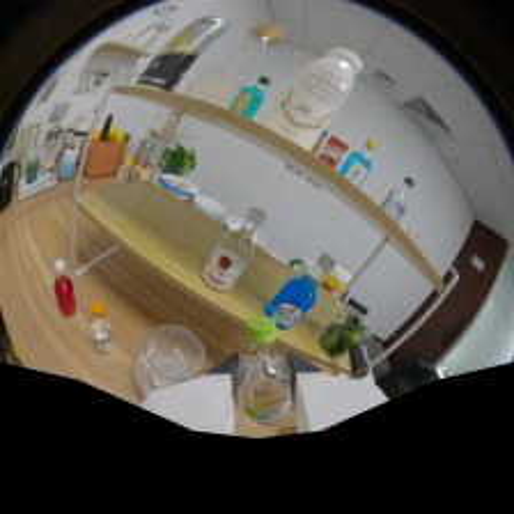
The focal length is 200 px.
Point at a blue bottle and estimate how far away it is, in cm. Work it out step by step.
Location: (297, 297)
Edges: (292, 279), (315, 302)
Size in the image = sqrt((315 - 292)**2 + (302 - 279)**2) = 33 px
Physical size ~ 3.6 cm
Distance from the camera = focal length * physical size / size in the image = 200 * 3.6 / 33 = 21.8 cm
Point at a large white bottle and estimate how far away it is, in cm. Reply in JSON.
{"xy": [304, 108], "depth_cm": 12.8}
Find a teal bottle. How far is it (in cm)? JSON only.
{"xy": [251, 99], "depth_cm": 21.8}
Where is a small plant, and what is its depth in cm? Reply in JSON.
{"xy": [182, 161], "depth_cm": 121.9}
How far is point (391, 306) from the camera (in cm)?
218.1
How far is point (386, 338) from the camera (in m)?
2.400
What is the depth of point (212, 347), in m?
0.331
